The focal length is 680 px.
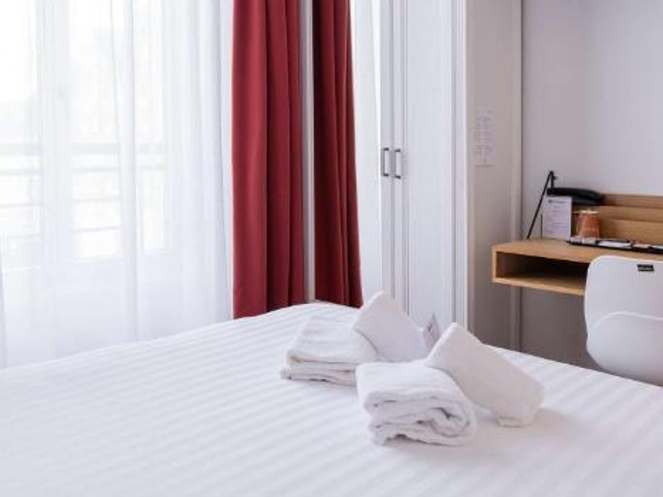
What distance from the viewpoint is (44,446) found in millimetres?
1281

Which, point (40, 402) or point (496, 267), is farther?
point (496, 267)

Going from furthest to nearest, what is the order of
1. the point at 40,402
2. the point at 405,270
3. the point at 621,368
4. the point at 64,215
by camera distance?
the point at 405,270 → the point at 64,215 → the point at 621,368 → the point at 40,402

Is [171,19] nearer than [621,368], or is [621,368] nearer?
[621,368]

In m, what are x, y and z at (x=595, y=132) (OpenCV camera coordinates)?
(1.10, -0.49, 2.84)

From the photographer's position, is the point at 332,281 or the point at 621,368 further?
the point at 332,281

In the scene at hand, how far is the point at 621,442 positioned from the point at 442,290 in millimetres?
1608

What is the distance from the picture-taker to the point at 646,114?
269 cm

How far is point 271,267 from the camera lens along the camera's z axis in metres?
3.28

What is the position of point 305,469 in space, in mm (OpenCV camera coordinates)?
(-44, 367, 1195)

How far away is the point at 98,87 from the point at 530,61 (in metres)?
1.84

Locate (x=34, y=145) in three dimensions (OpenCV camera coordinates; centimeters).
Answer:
(-109, -38, 245)

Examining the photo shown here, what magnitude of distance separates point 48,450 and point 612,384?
1.20 metres

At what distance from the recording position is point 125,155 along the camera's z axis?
106 inches

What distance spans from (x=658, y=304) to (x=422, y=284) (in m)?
1.12

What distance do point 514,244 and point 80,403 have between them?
1761 millimetres

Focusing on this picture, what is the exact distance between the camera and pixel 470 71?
2.69 meters

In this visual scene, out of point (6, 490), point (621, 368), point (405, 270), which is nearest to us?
point (6, 490)

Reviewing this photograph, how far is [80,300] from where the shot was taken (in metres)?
2.66

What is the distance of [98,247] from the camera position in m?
2.69

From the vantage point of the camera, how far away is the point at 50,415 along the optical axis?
1425 millimetres

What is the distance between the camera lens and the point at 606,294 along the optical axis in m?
2.06

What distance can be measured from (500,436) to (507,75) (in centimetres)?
199
